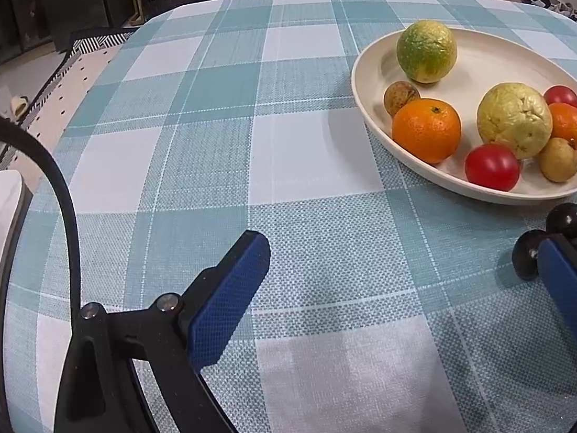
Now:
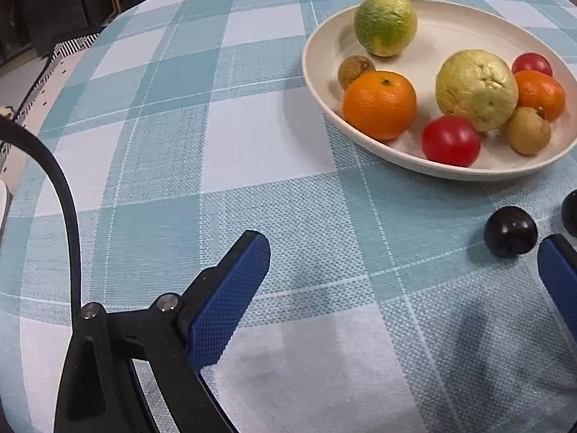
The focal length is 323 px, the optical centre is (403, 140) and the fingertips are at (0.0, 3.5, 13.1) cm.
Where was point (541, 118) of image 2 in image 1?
[572, 149]
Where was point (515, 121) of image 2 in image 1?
[549, 151]
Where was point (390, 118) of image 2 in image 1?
[439, 143]
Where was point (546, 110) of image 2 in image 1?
out of view
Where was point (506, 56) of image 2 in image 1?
[539, 89]
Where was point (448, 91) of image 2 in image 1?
[491, 121]
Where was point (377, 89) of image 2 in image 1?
[427, 116]
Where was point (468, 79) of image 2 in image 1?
[511, 111]
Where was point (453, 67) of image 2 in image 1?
[496, 99]
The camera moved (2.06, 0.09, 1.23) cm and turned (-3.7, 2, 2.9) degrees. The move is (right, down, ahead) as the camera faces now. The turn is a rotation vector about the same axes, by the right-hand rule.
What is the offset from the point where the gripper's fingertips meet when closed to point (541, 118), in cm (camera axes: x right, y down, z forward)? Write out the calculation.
Same point in image 1: (572, 149)
Lens distortion: too large to triangulate
Estimated depth ≈ 18.2 cm
Right of the camera ≈ 8.3 cm
Down from the camera ≈ -1.3 cm
Offset = (right, down, depth) − fingertips = (8.3, -1.3, 18.2) − (0.0, 3.5, 13.1) = (8.3, -4.8, 5.1) cm
Between the fingers? no
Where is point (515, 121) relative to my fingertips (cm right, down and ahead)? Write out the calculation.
Same point in image 1: (549, 151)
Lens distortion: too large to triangulate
Estimated depth ≈ 18.5 cm
Right of the camera ≈ 6.7 cm
Down from the camera ≈ -1.1 cm
Offset = (right, down, depth) − fingertips = (6.7, -1.1, 18.5) − (0.0, 3.5, 13.1) = (6.7, -4.6, 5.4) cm
Between the fingers? no
